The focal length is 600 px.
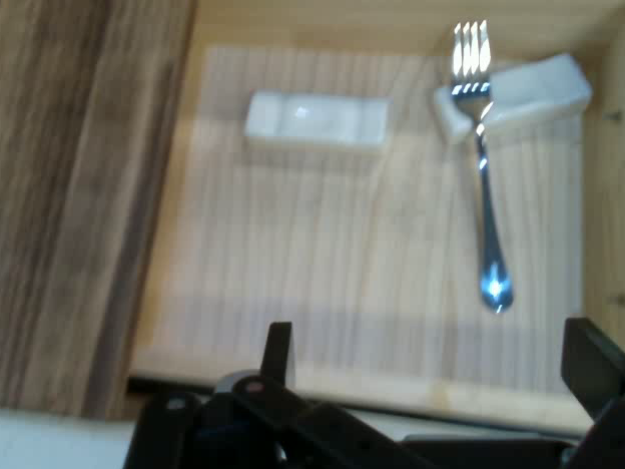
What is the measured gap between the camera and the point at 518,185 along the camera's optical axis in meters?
0.443

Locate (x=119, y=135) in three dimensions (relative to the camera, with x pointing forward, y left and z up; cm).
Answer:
(35.9, 11.3, 5.8)

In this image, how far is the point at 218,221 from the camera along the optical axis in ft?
1.493

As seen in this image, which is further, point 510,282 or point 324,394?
point 510,282

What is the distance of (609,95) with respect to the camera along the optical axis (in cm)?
42.4

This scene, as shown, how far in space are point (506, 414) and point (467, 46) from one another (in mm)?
264

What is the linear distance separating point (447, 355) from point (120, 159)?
247mm

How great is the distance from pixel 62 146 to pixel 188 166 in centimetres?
12.1

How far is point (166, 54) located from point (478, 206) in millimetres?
237

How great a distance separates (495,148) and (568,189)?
59 millimetres

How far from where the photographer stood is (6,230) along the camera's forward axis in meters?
0.349

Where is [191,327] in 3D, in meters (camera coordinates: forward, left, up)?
(0.435, 0.086, -0.066)

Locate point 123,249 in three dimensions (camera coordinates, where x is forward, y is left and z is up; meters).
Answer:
(0.340, 0.105, -0.008)

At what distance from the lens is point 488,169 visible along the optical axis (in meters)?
0.442

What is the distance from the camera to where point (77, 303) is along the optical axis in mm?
335

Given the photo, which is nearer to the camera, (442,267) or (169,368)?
(169,368)

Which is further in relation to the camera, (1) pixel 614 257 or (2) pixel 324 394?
(1) pixel 614 257

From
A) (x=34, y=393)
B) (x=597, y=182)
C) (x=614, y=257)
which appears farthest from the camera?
(x=597, y=182)

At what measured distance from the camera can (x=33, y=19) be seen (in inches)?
15.25

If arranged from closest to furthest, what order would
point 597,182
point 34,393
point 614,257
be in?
1. point 34,393
2. point 614,257
3. point 597,182

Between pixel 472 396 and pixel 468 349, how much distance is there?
0.091 m

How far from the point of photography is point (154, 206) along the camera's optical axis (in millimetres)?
350

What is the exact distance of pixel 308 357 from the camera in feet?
1.385
